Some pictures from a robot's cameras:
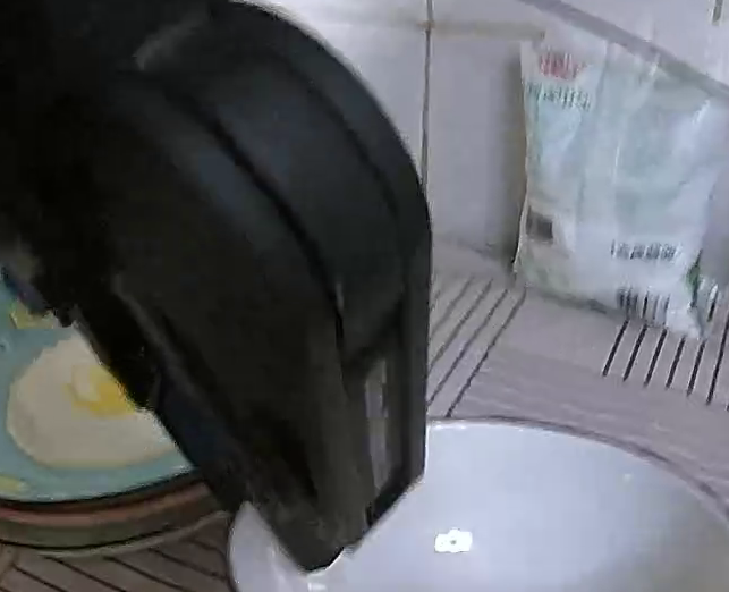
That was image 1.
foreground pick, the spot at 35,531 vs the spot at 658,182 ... spot at 35,531
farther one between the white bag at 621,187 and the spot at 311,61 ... white bag at 621,187
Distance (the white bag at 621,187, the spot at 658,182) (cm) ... 1.7
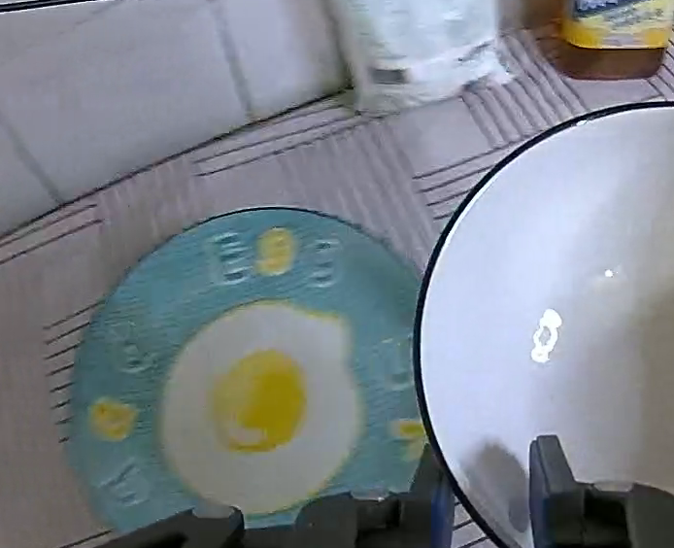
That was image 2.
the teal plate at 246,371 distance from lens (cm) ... 37.9
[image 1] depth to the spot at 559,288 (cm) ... 42.1
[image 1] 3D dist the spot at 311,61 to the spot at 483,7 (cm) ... 36.7
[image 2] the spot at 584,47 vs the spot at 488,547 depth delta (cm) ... 11.2
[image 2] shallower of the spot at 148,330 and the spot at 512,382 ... spot at 512,382
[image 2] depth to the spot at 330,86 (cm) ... 49.8
